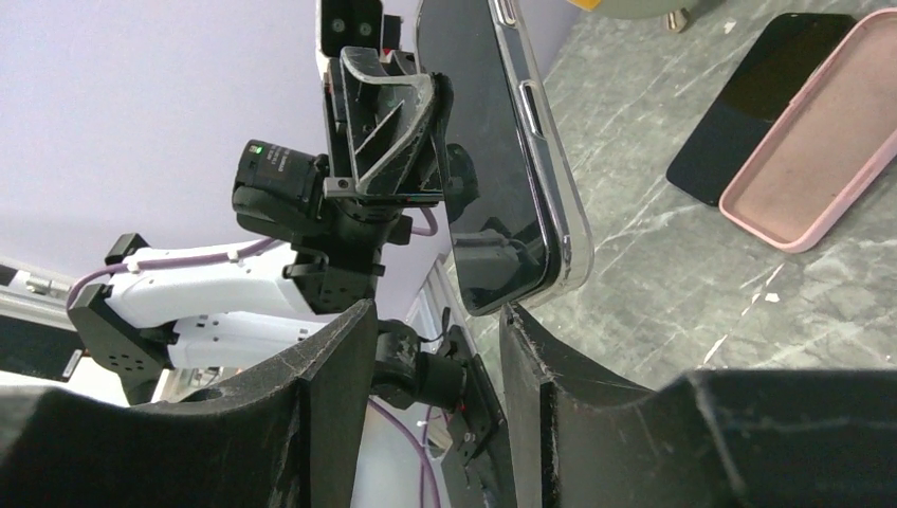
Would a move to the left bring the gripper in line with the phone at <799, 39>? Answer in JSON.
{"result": false}
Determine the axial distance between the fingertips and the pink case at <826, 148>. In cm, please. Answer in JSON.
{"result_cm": 15.4}
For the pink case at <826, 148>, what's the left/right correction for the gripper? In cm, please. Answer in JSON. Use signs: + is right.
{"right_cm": 23.9}
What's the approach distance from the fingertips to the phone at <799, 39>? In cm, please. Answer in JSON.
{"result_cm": 24.8}
